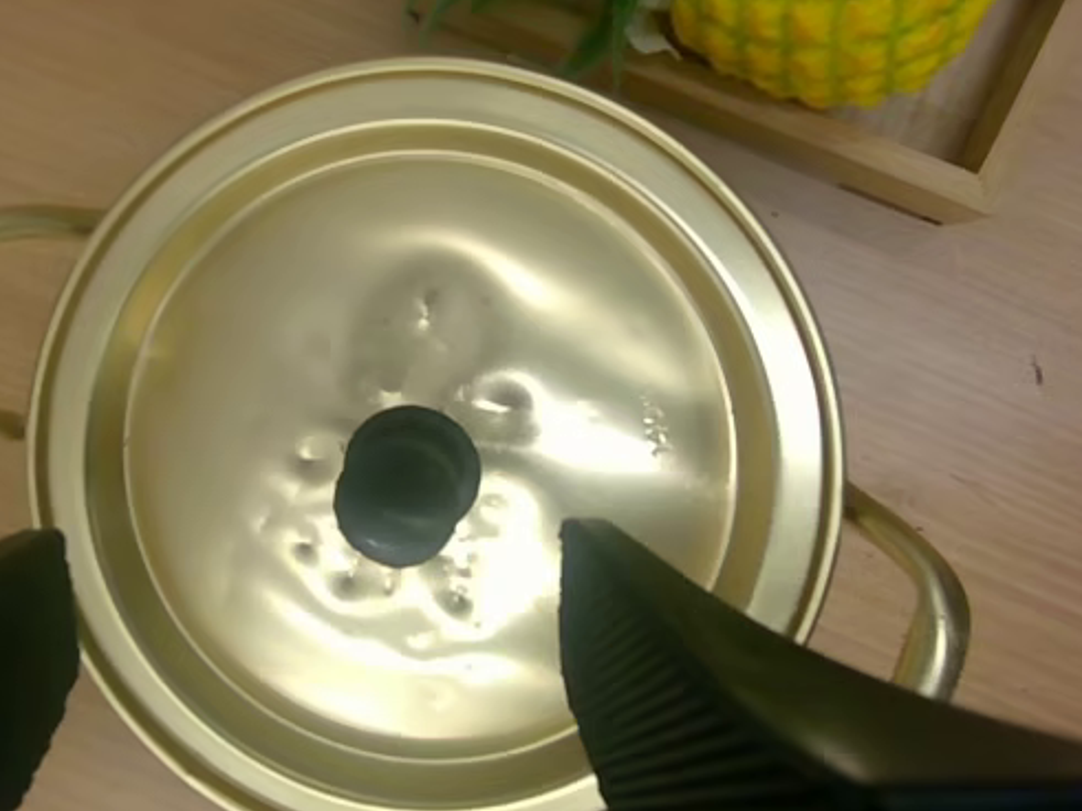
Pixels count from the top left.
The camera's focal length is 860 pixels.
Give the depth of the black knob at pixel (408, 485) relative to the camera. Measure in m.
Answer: 0.154 m
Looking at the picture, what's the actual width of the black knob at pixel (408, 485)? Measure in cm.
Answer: 2.5 cm
